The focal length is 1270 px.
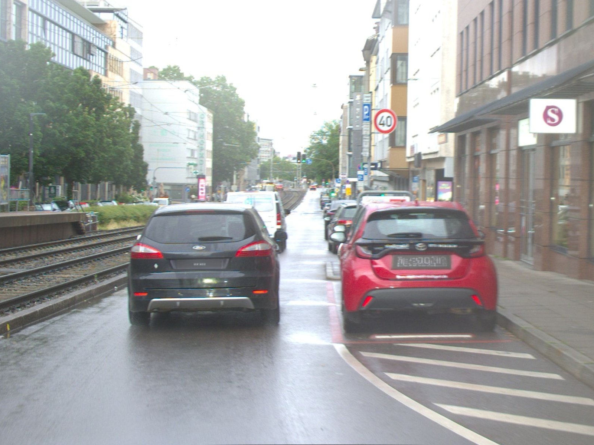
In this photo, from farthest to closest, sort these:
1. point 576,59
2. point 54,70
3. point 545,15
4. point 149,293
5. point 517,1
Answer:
point 54,70 > point 517,1 > point 545,15 > point 576,59 > point 149,293

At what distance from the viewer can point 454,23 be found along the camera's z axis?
4498 cm

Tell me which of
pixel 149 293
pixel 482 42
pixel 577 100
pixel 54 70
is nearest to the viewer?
pixel 149 293

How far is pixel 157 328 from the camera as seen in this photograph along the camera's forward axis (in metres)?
14.1

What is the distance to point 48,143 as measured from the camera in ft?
254

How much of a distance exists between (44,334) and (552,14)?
14.5 meters

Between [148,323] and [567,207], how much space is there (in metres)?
13.2

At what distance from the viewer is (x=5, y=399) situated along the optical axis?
10.0 meters

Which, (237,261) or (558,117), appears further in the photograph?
(558,117)

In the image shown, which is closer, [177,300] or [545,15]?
[177,300]

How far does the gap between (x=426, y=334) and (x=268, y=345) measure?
5.69 ft

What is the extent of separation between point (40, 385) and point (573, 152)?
648 inches

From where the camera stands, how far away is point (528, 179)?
28.6m

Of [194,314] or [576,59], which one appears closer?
[194,314]

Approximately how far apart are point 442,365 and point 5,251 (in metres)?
23.8

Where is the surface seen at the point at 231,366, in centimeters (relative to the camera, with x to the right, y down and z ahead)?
(-62, 134, 1195)

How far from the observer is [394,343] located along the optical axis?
44.8ft

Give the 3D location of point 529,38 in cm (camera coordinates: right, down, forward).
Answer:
(531, -420, 2903)

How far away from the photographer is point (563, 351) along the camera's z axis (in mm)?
11912

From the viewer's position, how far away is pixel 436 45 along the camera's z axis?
5273 cm

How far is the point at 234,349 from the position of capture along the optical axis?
45.5 feet

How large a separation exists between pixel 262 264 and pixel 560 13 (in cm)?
1298

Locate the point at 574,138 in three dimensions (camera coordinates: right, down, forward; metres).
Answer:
(4.79, -1.44, 21.94)
